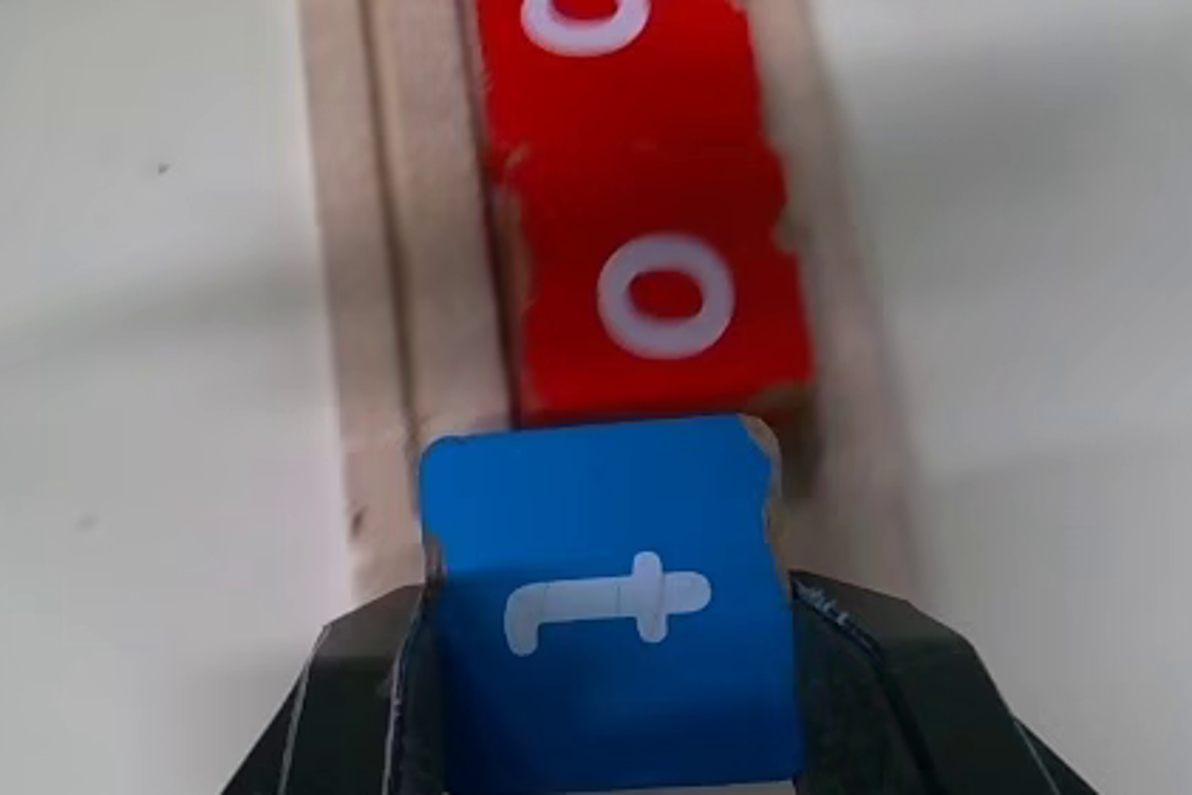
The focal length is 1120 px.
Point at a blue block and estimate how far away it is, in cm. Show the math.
Pixel: (612, 606)
Opposite edges: (594, 428), (627, 786)
Size in the image = sqrt((627 - 594)**2 + (786 - 428)**2) = 360 px
Actual size ~ 3.2 cm
Distance = focal length * actual size / size in the image = 1120 * 3.2 / 360 = 10.0 cm
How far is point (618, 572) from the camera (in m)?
0.10
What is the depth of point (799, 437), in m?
0.14
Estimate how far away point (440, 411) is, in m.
0.14
